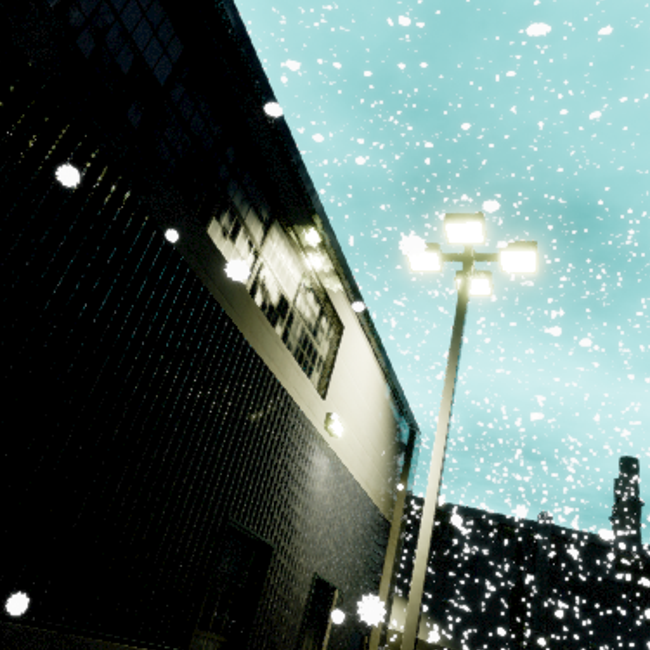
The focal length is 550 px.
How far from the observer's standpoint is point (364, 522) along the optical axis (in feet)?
39.7

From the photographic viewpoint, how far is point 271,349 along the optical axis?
7.63 metres

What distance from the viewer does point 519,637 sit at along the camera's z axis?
146ft

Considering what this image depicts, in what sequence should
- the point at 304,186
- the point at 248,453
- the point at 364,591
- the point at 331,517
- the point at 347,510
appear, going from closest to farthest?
1. the point at 248,453
2. the point at 304,186
3. the point at 331,517
4. the point at 347,510
5. the point at 364,591

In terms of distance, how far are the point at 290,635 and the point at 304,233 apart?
6227 millimetres

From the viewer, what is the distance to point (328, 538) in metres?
10.1

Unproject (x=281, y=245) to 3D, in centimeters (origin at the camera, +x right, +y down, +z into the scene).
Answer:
(-67, -118, 806)

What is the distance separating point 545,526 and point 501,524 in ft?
11.1

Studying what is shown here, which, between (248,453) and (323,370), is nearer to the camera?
(248,453)

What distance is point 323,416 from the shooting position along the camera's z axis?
31.4 feet

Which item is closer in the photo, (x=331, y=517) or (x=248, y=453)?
(x=248, y=453)

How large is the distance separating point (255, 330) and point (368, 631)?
890cm

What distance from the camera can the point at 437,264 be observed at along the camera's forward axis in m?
12.1

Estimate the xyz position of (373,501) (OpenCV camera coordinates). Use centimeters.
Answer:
(96, 384, 1259)

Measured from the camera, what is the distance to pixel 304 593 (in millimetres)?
9229

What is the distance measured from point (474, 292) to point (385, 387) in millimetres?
2841

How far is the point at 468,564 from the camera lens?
48.4 meters

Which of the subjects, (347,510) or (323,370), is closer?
(323,370)

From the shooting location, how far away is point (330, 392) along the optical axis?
32.1 ft

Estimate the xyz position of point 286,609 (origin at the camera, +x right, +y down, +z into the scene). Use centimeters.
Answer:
(-64, 432, 863)

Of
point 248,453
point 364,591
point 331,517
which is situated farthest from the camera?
point 364,591

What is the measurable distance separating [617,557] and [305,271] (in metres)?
46.8

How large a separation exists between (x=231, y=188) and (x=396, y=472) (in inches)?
380
